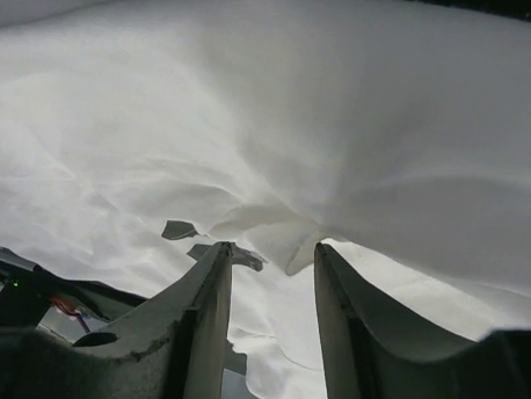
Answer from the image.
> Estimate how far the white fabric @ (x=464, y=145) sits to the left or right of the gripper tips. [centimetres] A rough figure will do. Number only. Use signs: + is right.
5
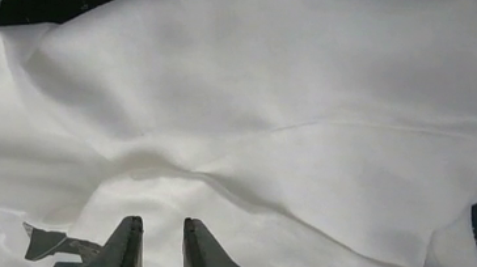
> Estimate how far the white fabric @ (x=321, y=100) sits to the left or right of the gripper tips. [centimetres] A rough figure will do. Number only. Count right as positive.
6
